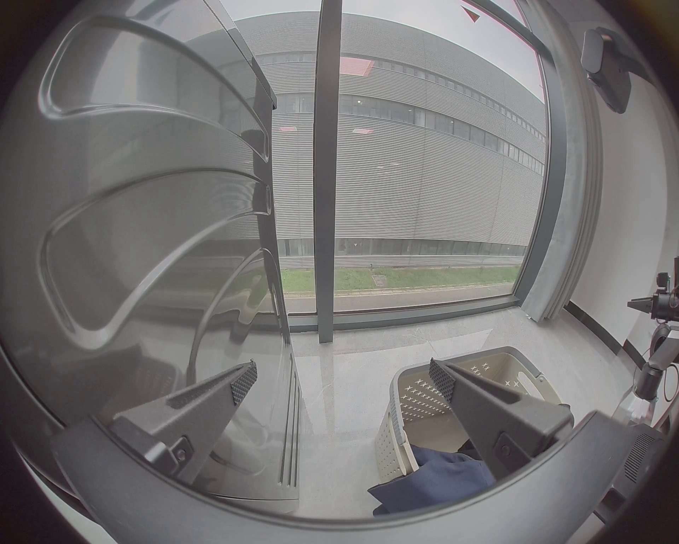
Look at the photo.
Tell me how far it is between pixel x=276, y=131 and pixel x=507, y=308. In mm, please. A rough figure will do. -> 1721 mm
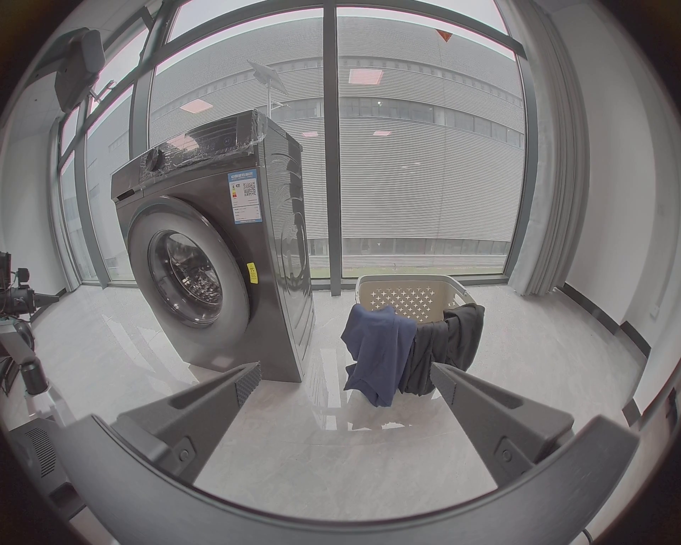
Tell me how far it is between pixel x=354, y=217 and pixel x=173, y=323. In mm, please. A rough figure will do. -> 1074 mm
